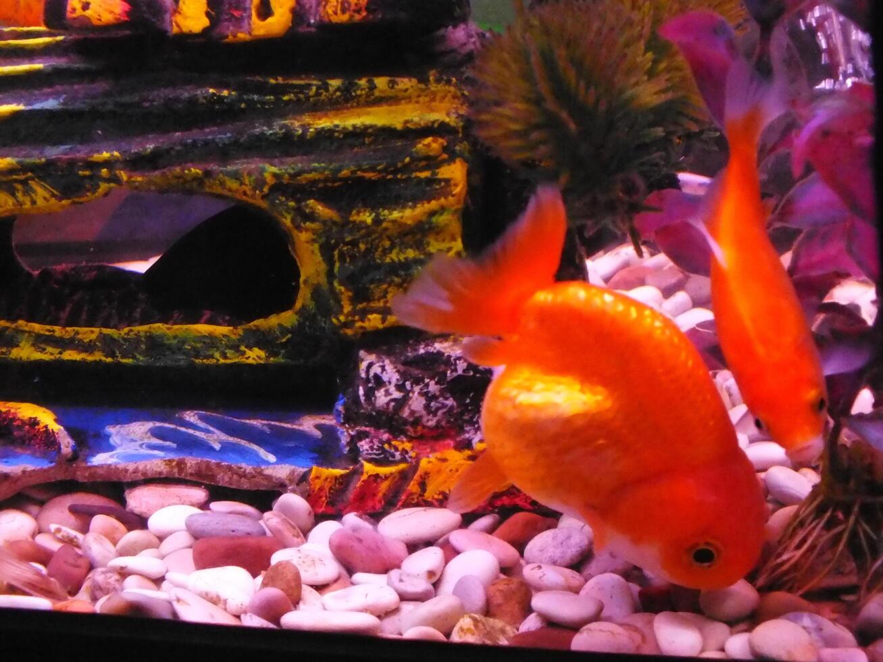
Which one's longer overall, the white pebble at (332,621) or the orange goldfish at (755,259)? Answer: The orange goldfish, at its longest.
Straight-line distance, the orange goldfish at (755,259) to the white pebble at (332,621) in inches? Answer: It's about 5.3 inches.
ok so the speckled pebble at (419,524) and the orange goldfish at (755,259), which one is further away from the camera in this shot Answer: The farther one is the speckled pebble.
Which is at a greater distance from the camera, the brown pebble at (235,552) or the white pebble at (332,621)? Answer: That would be the brown pebble.
